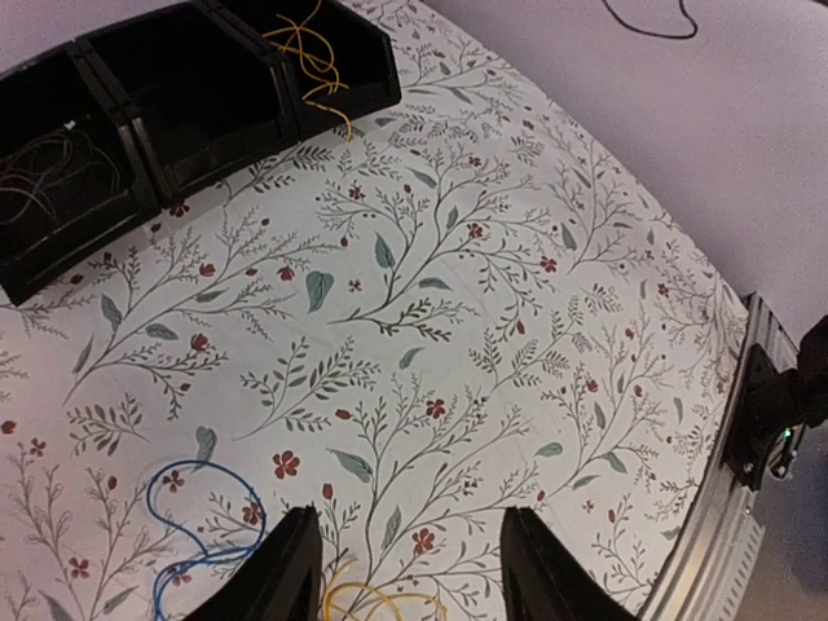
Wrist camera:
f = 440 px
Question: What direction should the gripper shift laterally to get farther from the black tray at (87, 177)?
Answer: right

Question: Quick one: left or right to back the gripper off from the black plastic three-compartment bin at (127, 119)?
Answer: right

